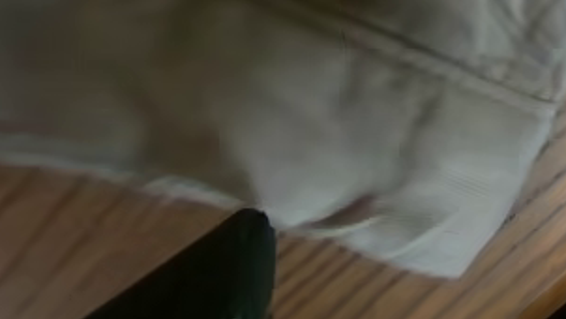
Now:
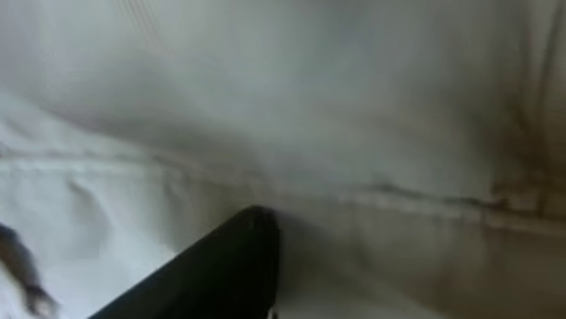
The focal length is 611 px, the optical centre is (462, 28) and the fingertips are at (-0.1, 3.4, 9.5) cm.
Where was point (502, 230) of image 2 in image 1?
[471, 90]
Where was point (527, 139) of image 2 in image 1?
[522, 26]
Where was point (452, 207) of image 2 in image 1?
[443, 64]
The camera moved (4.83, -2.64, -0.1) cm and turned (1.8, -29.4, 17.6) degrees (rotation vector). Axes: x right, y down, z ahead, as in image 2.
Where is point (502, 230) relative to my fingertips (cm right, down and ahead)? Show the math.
Same point in image 1: (471, 90)
Lens distortion: small
Corrected for the turn = (471, 90) rotated by (-1.8, 29.4, -17.6) degrees = (840, 61)
Parallax in x = 840 - 502 = 338 px
Pixels from centre = 840 - 462 = 378 px
Depth = (focal length · move right - pixels from centre · move ahead) / parallax = (611 · 4.83 - 378 · (-0.1)) / 338 = (2951.13 - (-37.8)) / 338 = 2988.93 / 338 = 8.8 cm
Right of the camera = (x - centre x) · depth / focal length = (502 - 462) · 8.8 / 611 = 0.6 cm
Down from the camera = (y - centre y) · depth / focal length = (230 - 28) · 8.8 / 611 = 2.9 cm
From the fingertips = (right, down, depth) - fingertips = (0.6, 2.9, 8.8) - (-0.1, 3.4, 9.5) = (0.7, -0.5, -0.7) cm
Between the fingers? yes
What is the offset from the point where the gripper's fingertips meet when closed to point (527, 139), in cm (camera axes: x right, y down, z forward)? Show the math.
Same point in image 1: (522, 26)
Lens distortion: small
Corrected for the turn = (522, 26) rotated by (-1.8, 29.4, -17.6) degrees = (883, -31)
Parallax in x = 883 - 527 = 356 px
Pixels from centre = 883 - 462 = 421 px
Depth = (focal length · move right - pixels from centre · move ahead) / parallax = (611 · 4.83 - 421 · (-0.1)) / 356 = (2951.13 - (-42.1)) / 356 = 2993.23 / 356 = 8.4 cm
Right of the camera = (x - centre x) · depth / focal length = (527 - 462) · 8.4 / 611 = 0.9 cm
Down from the camera = (y - centre y) · depth / focal length = (139 - 28) · 8.4 / 611 = 1.5 cm
From the fingertips = (right, down, depth) - fingertips = (0.9, 1.5, 8.4) - (-0.1, 3.4, 9.5) = (1.0, -1.9, -1.1) cm
Between the fingers? no
